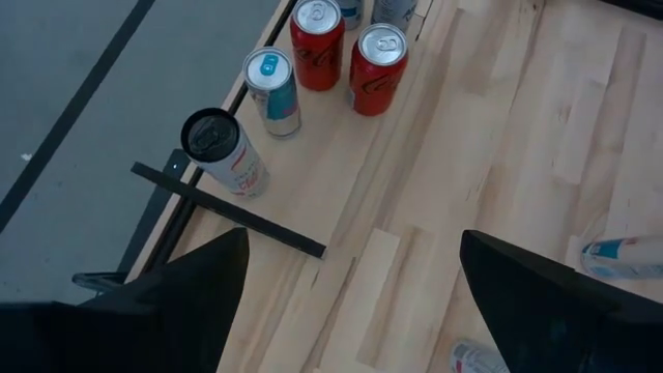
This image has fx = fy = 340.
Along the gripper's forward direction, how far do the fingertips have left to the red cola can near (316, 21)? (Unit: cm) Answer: The gripper's remaining advance to be level with the red cola can near (316, 21) is 32.3 centimetres.
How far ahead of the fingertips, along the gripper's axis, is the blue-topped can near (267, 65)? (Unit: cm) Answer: Moving straight along its axis, the tool tip reaches the level of the blue-topped can near (267, 65) after 27.7 centimetres.
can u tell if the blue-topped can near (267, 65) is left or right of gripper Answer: For alignment with the blue-topped can near (267, 65), the direction of travel is left.
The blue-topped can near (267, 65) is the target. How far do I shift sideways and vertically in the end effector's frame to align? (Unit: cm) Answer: The in-plane displacement from the gripper axis to the blue-topped can near (267, 65) amounts to 8.0 centimetres to the left and 5.8 centimetres up.
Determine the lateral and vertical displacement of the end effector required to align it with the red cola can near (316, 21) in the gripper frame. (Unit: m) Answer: To center the red cola can near (316, 21) on the tool axis, the gripper moves 0.031 metres to the left and 0.106 metres up.
